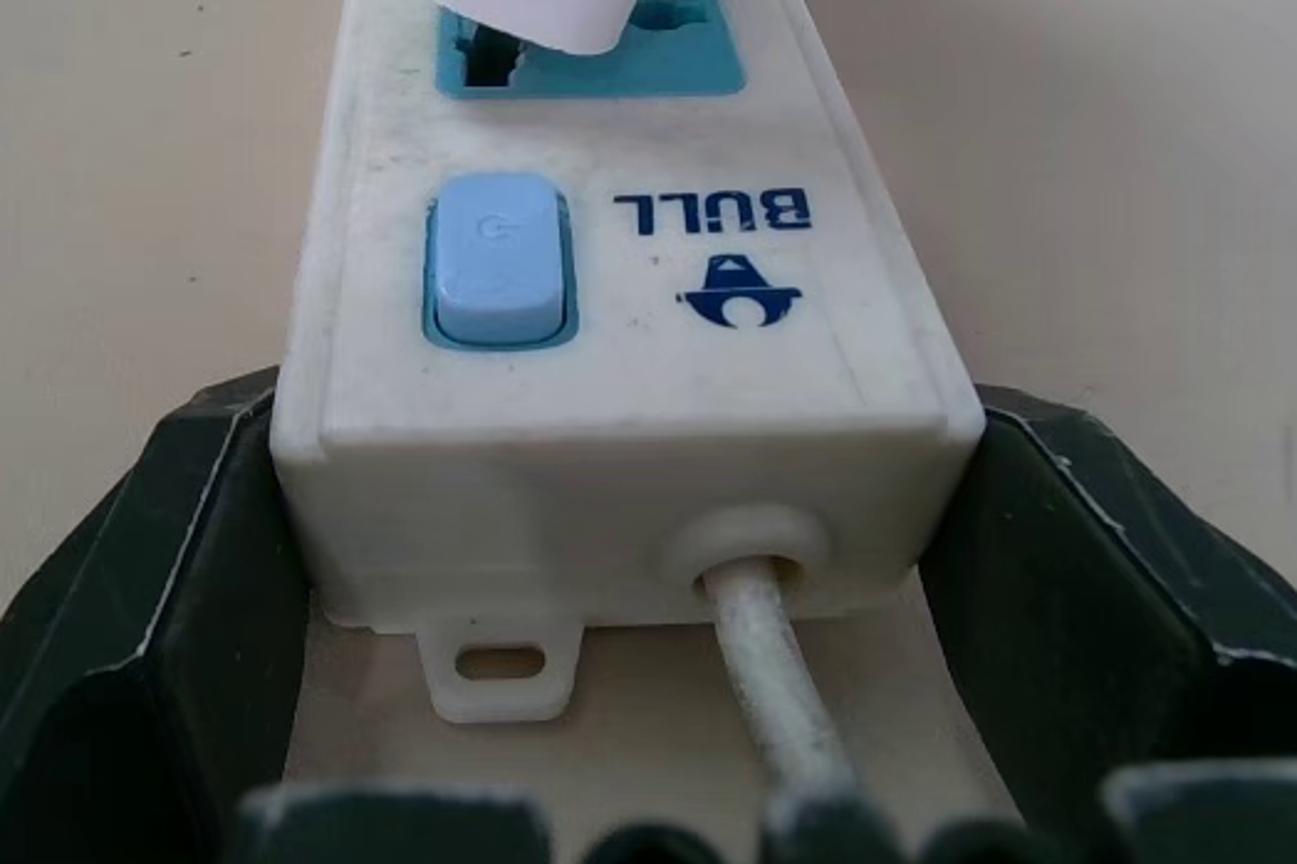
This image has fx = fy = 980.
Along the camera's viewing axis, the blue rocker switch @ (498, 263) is 8.0 cm out.
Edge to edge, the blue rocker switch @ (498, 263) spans 1.1 cm.
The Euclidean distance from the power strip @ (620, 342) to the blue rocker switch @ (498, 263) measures 1.2 cm.
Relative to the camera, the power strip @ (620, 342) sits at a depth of 7.9 cm.
